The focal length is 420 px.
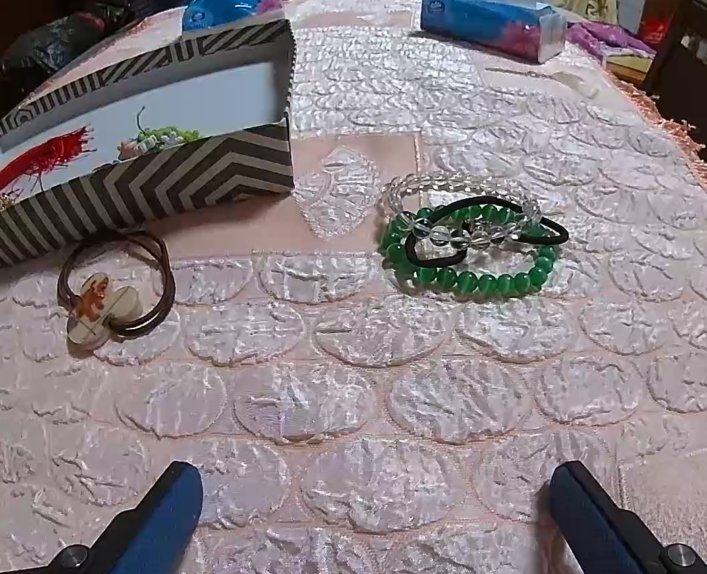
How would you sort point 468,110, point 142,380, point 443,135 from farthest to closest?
point 468,110 → point 443,135 → point 142,380

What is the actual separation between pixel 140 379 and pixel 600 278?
181 mm

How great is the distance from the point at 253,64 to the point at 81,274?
0.808 ft

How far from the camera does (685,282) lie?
0.149 meters

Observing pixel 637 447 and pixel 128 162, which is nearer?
pixel 637 447

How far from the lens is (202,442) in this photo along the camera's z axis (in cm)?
11.4

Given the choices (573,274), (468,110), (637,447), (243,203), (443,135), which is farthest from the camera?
(468,110)

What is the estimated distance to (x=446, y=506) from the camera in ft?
0.323

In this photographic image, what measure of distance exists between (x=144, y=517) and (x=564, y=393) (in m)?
0.125

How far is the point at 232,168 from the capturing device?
0.565ft

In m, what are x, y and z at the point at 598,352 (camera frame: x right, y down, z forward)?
(0.087, 0.021, 0.128)

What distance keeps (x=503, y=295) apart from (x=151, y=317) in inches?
5.19

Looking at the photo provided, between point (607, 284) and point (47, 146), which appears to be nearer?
point (607, 284)

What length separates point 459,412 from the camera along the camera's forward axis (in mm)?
117

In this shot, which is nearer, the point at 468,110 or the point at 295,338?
the point at 295,338

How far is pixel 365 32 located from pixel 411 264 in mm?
356

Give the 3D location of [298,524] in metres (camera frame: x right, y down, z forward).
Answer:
(-0.015, 0.062, 0.097)

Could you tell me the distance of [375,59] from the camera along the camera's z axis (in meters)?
0.322

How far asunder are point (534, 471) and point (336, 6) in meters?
0.621

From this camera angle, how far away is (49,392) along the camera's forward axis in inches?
5.02

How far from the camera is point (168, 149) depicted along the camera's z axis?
0.157 m

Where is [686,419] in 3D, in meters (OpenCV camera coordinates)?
(0.118, 0.042, 0.107)

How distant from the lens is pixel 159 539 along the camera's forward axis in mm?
74
